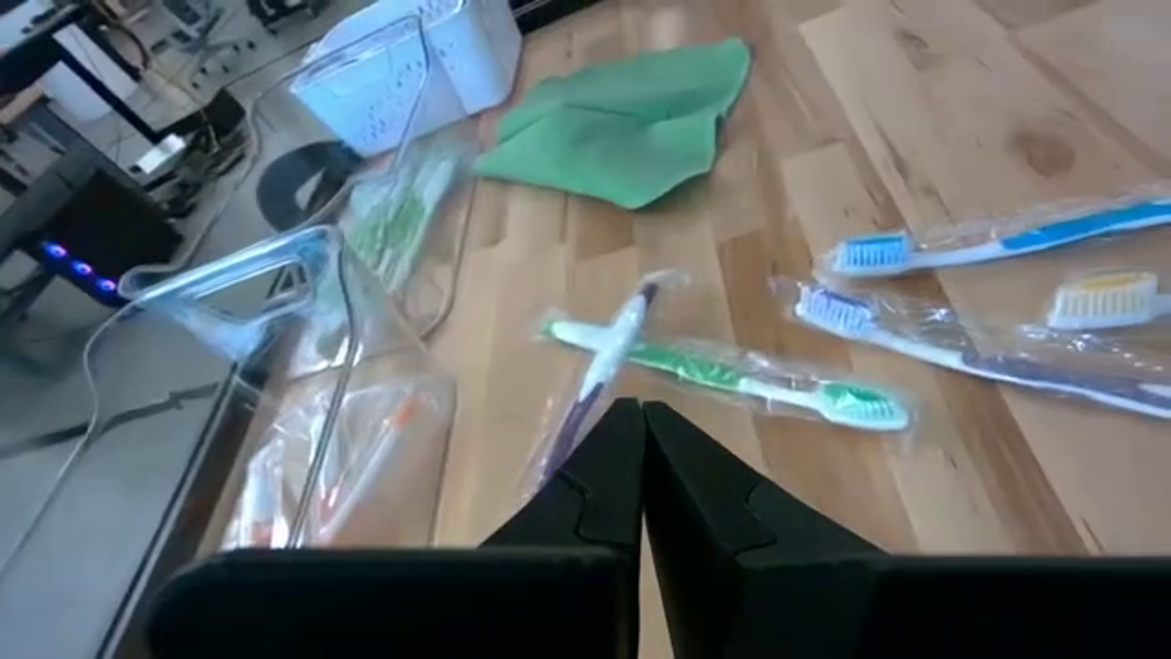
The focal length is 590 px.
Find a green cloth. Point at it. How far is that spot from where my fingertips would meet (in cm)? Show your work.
Where the fingertips would meet: pixel (643, 437), depth ≈ 11.0 cm
Green cloth: pixel (608, 134), depth ≈ 39.6 cm
Ahead = object depth − fingertip depth = 39.6 − 11.0 = 28.6 cm
Right of the fingertips ≈ 0.3 cm
Down from the fingertips ≈ -15.2 cm
Straight-line distance = √(ahead² + right² + down²) = √(28.6² + 0.3² + (-15.2)²) = 32.4 cm
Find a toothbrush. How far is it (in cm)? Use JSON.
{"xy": [855, 405], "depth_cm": 21.6}
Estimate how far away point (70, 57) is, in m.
3.165
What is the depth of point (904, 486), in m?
0.205
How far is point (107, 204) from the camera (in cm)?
275.9
